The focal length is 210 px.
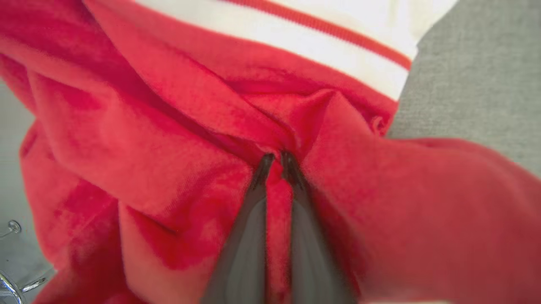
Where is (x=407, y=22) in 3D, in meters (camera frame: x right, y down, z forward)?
(0.050, -0.045, 0.073)

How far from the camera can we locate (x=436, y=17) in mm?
73

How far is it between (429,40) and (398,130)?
0.115 ft

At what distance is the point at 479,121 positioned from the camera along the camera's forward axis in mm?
80

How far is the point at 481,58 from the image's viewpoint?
75mm

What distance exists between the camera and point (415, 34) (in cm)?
7.5

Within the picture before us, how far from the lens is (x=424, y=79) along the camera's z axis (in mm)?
78

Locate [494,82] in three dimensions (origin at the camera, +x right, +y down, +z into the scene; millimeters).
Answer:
(88, -25, 76)

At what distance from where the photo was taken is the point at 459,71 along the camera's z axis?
7.7 centimetres

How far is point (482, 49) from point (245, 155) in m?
0.10

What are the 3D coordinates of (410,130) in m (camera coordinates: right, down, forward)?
(0.058, -0.006, 0.083)

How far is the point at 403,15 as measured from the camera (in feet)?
0.24

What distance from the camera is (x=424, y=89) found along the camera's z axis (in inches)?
3.12

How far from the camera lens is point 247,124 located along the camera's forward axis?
85mm

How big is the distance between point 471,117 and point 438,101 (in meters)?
0.02
